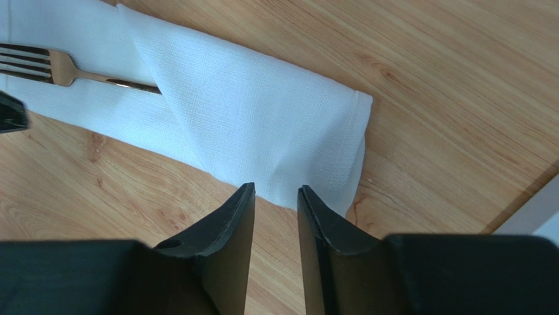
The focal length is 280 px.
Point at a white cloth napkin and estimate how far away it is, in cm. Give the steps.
Position in the image: (251, 118)
Endpoints: (156, 152), (202, 33)
Size in the image = √((202 − 156)² + (152 − 33)²) = 128 px
True size ≈ 8.2 cm
Depth = focal length × true size / size in the image = 280 × 8.2 / 128 = 17.9 cm
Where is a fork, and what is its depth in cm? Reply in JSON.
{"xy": [57, 68], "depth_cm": 19.7}
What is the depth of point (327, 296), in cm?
6.1
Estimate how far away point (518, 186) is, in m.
0.157
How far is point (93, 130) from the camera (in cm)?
20.1
